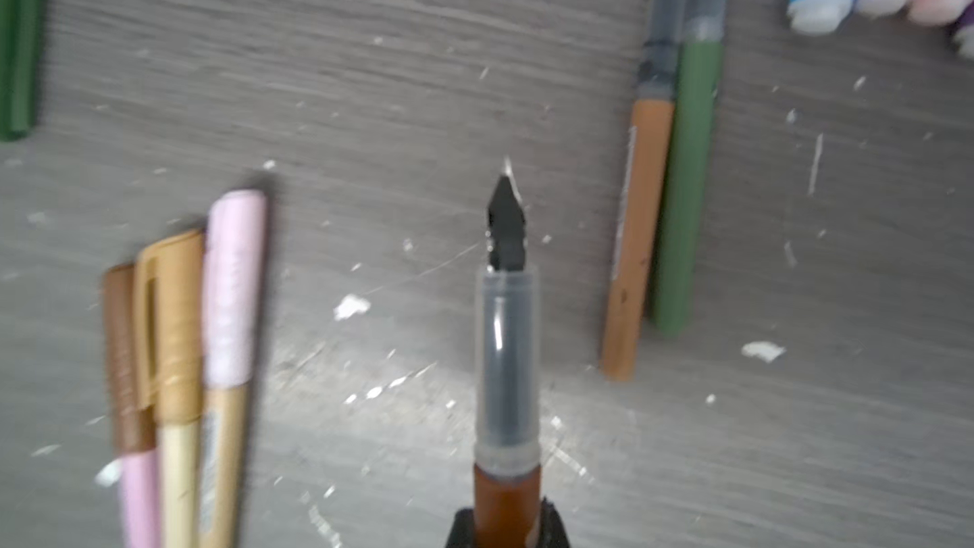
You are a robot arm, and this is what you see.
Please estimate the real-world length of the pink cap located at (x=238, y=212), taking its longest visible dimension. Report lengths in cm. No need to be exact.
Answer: 6 cm
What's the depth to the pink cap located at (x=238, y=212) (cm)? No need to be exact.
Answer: 14 cm
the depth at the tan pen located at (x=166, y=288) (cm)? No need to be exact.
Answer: 14 cm
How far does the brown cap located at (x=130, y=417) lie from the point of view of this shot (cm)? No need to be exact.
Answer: 15 cm
